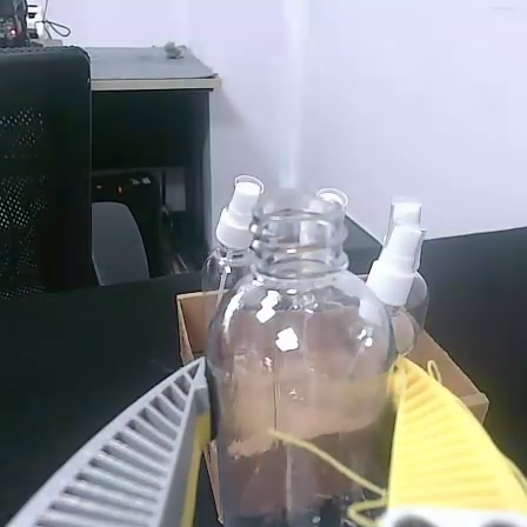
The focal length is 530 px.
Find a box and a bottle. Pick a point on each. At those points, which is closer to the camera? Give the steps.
Box: pixel (192, 328), depth ~ 37.4 cm
Bottle: pixel (299, 364), depth ~ 10.7 cm
Compare the depths: 10.7 < 37.4
Closer: bottle
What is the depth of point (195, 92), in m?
1.740
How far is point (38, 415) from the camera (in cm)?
34.9
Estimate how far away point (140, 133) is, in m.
1.746
